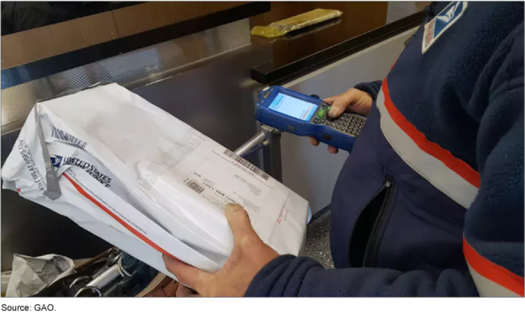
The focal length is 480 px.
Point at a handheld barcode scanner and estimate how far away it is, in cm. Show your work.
Location: (307, 117)
Endpoints: (257, 100), (358, 134)
Size in pixels = √((358 - 257)² + (134 - 100)²) = 107 px
Physical size ≈ 22.0 cm
Depth = focal length · physical size / size in pixels = 480 · 22.0 / 107 = 98.7 cm
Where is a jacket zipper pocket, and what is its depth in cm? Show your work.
Location: (377, 226)
Endpoints: (366, 266), (390, 177)
Size in pixels = √((390 - 366)² + (266 - 177)²) = 92 px
Physical size ≈ 13.7 cm
Depth = focal length · physical size / size in pixels = 480 · 13.7 / 92 = 71.5 cm
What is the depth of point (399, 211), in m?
0.686
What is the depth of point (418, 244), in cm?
66.5
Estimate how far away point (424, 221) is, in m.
0.662
